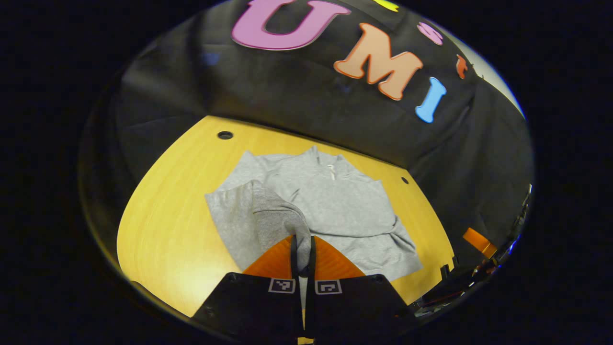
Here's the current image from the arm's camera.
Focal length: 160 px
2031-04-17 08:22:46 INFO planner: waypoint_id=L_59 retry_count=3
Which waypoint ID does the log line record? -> The log line records the waypoint ID L_59.
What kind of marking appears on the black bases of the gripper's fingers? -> Square black-and-white markers
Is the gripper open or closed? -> Nearly or fully closed
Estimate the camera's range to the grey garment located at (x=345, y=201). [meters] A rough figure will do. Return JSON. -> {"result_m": 0.38}
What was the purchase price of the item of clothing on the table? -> The photo does not show what the clothing cost, so I cannot tell.
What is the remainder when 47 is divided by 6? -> The remainder when 47 is divided by 6 is 5.
